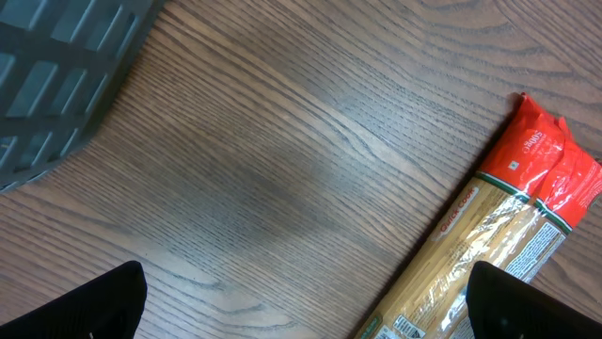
**What forward distance along the gripper's pointing direction separates the fingertips from the pasta package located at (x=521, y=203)? Measure in centimetres. Number only.**
11.5

**I need to line up with the pasta package. How far sideways? Measure in centimetres. Number only. Use signs: + is left.**
-15.8

